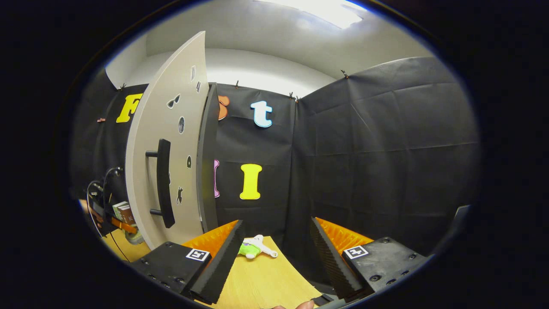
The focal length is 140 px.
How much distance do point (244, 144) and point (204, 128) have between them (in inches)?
22.53

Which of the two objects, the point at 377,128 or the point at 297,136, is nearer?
the point at 377,128

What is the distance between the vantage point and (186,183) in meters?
0.306

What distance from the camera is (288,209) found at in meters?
1.137

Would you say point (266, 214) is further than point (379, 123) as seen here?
Yes

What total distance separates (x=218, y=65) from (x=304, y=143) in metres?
1.134

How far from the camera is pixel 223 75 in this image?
969mm

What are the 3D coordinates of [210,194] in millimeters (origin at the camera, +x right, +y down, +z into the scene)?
(-292, 205, 555)

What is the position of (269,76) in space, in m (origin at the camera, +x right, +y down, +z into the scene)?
(-0.056, -0.912, 1.202)

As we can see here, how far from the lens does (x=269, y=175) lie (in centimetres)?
108.4

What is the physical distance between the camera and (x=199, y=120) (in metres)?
0.410

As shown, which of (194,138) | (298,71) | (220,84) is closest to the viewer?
(194,138)

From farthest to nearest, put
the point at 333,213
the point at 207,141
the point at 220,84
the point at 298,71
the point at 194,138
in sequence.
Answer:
the point at 298,71 → the point at 220,84 → the point at 333,213 → the point at 207,141 → the point at 194,138

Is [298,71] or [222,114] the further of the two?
[298,71]

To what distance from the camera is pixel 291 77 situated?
133.0 cm

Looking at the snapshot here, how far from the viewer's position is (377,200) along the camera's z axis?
0.510 m

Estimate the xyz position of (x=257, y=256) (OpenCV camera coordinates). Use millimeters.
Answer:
(-93, 622, 546)

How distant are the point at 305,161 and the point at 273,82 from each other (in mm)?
935

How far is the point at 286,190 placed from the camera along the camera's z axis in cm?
114.5

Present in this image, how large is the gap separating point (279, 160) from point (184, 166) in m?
0.889

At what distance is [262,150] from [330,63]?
61.77 inches

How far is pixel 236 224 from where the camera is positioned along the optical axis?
0.130 meters

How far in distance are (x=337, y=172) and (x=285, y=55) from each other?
1604 millimetres
